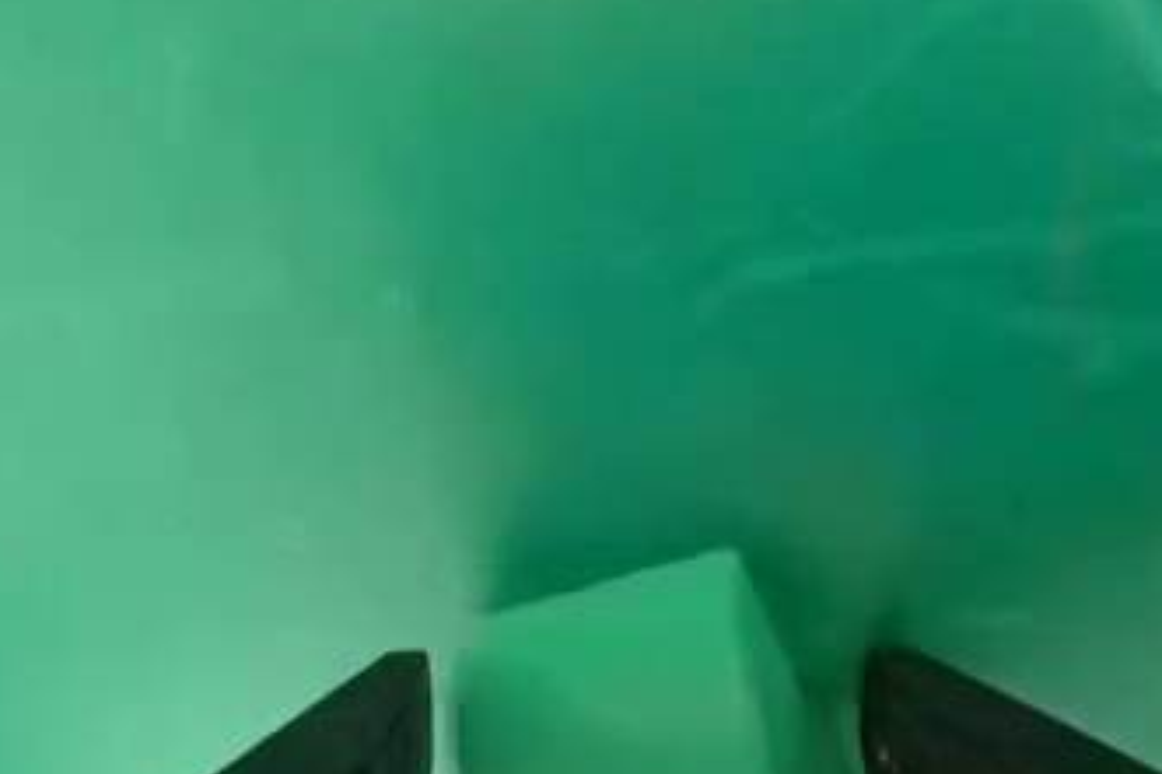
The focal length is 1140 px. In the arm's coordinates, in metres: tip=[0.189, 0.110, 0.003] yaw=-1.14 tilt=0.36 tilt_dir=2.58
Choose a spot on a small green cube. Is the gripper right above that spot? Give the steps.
Small green cube: pixel (642, 765)
Where the gripper would land: (640, 690)
Gap right in the image: about 0.003 m
Gap up in the image: about 0.004 m
Image right, in the arm's axes = (cos(yaw), sin(yaw)) = (cos(-1.14), sin(-1.14)) = (0.418, -0.909)
Image up, in the arm's axes = (-sin(yaw), cos(yaw)) = (0.909, 0.418)
Move = gap right * image right + gap up * image up = 0.003 * (0.418, -0.909) + 0.004 * (0.909, 0.418) = (0.005, -0.001) m
Target = tip + move = (0.189, 0.110) + (0.005, -0.001) = (0.194, 0.109) m
Length of the move = sqrt(0.005^2 + (-0.001)^2) = 0.005 m
Lined up (within 0.02 m)? 0.005 < 0.02, so yes
